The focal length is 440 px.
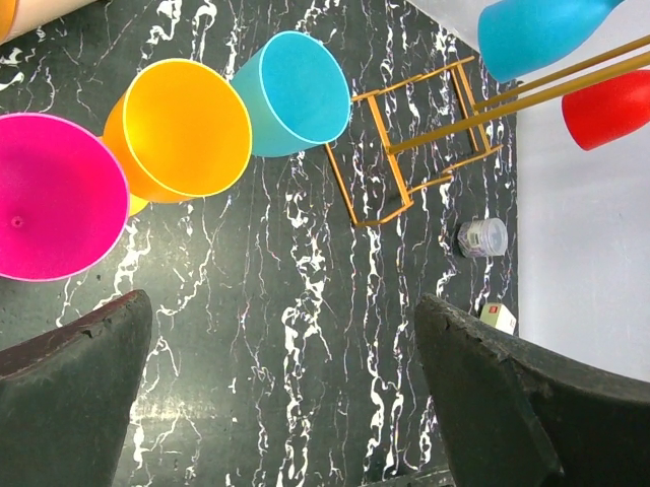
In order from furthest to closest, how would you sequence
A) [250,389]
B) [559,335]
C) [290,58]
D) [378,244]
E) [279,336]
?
[559,335], [378,244], [279,336], [250,389], [290,58]

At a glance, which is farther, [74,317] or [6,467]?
[74,317]

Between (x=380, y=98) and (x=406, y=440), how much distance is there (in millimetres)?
478

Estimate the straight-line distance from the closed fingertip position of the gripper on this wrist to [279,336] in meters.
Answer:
0.349

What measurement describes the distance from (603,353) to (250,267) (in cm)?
64.9

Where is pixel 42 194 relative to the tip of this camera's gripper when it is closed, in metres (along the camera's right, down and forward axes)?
(-0.170, -0.051, 0.123)

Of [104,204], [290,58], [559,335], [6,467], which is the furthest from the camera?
[559,335]

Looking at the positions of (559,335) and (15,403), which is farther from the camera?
(559,335)

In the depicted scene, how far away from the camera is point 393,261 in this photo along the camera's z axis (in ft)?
2.042

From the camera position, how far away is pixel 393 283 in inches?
24.35

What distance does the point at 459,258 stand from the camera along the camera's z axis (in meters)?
0.731

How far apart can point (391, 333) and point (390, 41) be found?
425 mm

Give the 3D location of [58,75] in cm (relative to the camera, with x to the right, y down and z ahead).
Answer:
(-22.7, -14.4, 35.5)

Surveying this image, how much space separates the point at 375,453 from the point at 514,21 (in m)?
0.518

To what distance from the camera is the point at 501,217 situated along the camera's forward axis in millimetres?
829

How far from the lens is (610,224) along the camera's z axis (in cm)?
79.6

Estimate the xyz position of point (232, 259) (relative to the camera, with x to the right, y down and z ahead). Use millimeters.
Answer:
(-97, 16, 453)

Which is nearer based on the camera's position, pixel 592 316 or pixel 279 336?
pixel 279 336

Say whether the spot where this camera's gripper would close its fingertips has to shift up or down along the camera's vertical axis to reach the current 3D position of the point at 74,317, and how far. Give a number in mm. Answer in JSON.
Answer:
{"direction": "down", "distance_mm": 43}

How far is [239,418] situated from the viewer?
44.3 cm

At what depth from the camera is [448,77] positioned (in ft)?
2.471

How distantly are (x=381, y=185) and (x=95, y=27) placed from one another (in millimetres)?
388

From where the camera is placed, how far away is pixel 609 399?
6.4 centimetres

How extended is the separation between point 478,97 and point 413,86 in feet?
0.623

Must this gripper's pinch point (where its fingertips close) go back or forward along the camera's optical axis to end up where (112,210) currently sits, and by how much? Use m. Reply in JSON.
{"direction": "forward", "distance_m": 0.088}

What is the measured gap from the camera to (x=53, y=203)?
27.3cm

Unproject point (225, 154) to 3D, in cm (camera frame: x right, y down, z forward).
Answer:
(-6.8, -6.1, 29.8)
